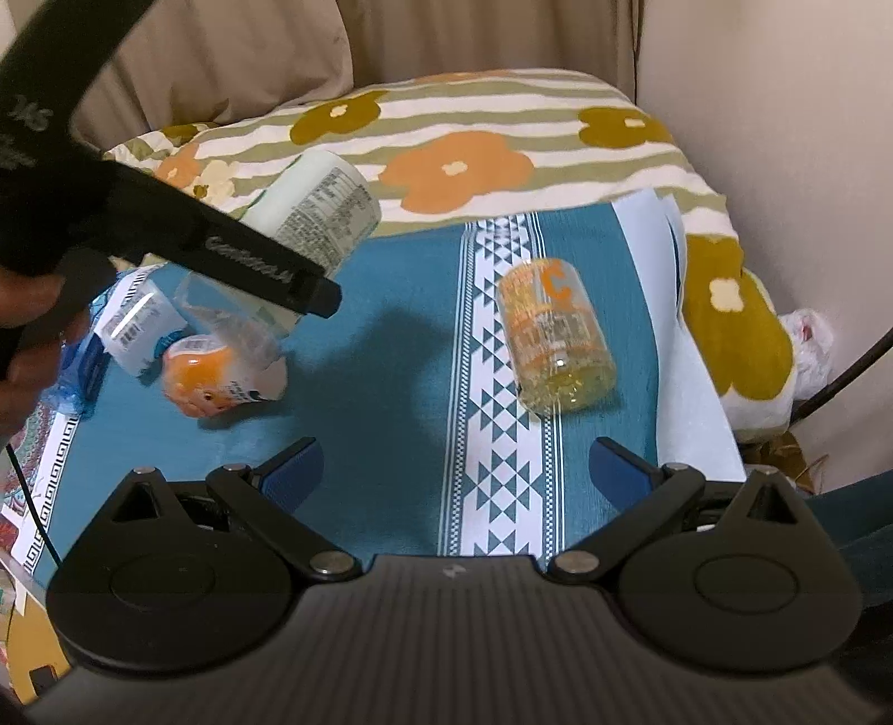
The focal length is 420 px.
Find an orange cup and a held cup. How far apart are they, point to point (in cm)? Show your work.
Orange cup: at (555, 340), depth ≈ 22.0 cm
Held cup: at (317, 206), depth ≈ 17.5 cm
Offset across the image ≈ 13.1 cm
Depth offset = 22.0 − 17.5 = 4.5 cm
Distance = √(offset across the image² + depth offset²) = √(13.1² + 4.5²) = 13.9 cm
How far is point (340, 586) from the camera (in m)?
0.052
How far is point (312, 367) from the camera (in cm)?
30.1
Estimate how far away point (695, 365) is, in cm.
19.7
